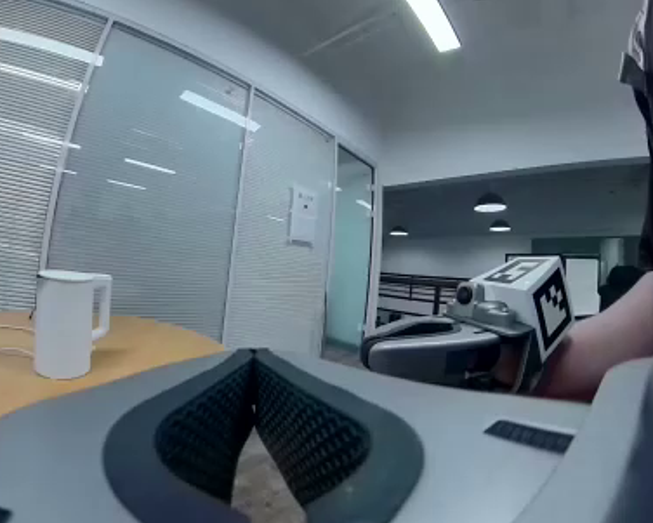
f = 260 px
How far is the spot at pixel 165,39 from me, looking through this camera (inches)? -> 41.7 inches.
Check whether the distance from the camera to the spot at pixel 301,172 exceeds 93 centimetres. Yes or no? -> Yes.
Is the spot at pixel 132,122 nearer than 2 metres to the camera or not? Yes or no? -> Yes.
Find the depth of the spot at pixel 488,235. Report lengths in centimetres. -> 489.1 centimetres.
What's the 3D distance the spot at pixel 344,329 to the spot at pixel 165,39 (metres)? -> 3.106 metres.
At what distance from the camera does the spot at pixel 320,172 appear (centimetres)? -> 238.4 centimetres.
